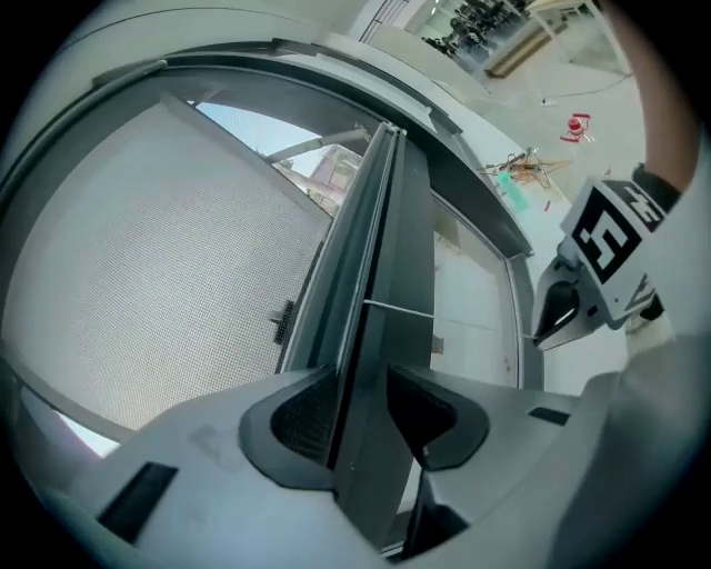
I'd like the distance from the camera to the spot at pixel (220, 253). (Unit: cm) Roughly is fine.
Approx. 34 cm.
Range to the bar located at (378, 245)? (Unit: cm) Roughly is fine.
Approx. 13 cm.
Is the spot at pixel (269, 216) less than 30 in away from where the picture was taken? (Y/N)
Y.
